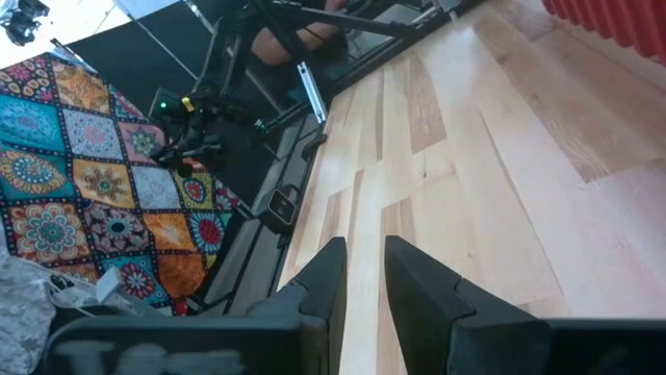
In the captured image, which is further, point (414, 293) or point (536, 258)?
point (536, 258)

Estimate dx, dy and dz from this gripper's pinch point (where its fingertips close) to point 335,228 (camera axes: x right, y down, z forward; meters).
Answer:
(-0.009, 0.030, 0.307)

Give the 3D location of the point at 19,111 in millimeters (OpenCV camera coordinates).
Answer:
(-1722, -422, 1827)

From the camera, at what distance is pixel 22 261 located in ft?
4.445

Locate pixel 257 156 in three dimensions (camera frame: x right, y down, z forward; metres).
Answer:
(-0.767, -0.324, 3.370)

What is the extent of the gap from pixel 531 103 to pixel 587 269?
0.669 ft

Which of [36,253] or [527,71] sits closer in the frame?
[527,71]

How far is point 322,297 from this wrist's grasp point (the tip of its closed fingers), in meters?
0.046

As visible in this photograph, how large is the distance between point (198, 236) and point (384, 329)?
2.380 metres

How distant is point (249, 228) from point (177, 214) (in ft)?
2.097

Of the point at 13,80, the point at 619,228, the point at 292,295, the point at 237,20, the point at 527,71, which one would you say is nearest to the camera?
the point at 292,295

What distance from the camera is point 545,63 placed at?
384 millimetres

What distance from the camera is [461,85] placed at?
469 millimetres

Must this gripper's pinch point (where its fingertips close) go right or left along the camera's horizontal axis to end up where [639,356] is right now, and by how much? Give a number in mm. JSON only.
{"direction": "right", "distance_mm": 23}

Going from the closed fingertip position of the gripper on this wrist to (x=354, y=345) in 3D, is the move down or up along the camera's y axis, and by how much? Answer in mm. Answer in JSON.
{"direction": "down", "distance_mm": 110}

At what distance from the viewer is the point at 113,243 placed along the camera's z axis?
1924 mm

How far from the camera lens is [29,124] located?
184.5 centimetres

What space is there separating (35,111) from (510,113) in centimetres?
246.2

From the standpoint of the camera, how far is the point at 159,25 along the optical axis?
118.19 inches

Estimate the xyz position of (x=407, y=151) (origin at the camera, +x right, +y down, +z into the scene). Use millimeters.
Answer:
(94, -49, 438)

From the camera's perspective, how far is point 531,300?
0.216 m

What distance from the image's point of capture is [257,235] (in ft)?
8.687

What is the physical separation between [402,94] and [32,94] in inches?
91.67

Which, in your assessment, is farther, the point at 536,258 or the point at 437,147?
the point at 437,147

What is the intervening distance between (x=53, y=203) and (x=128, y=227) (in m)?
0.388

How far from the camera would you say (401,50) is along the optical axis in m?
0.741

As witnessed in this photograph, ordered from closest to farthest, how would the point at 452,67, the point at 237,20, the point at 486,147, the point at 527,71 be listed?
the point at 486,147, the point at 527,71, the point at 452,67, the point at 237,20
